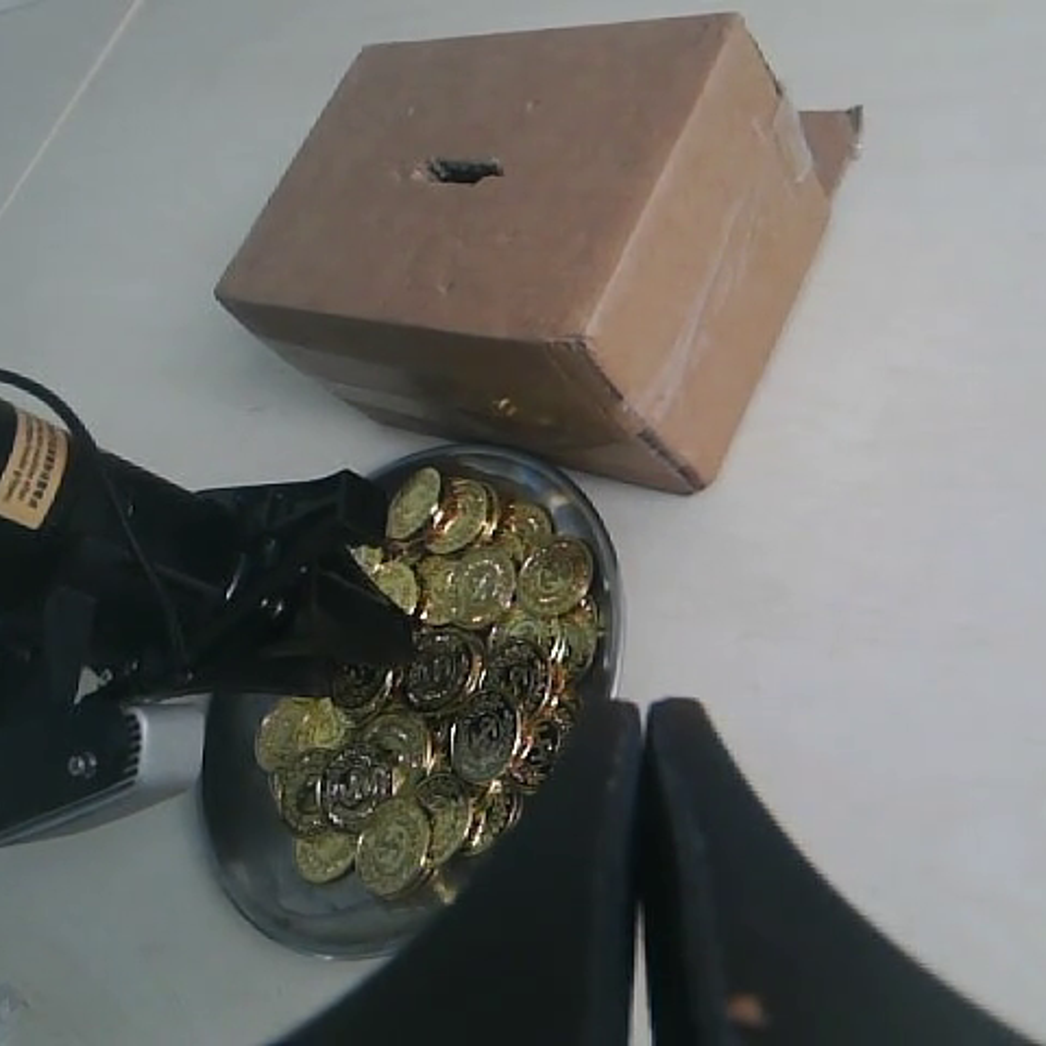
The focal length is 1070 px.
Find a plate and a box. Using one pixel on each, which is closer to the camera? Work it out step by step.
Plate: at (338, 920), depth ≈ 40.0 cm
Box: at (532, 240), depth ≈ 35.8 cm
Comparison: 35.8 < 40.0
Closer to the camera: box
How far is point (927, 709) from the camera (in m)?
0.335
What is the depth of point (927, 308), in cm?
40.5
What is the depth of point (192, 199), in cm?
71.8
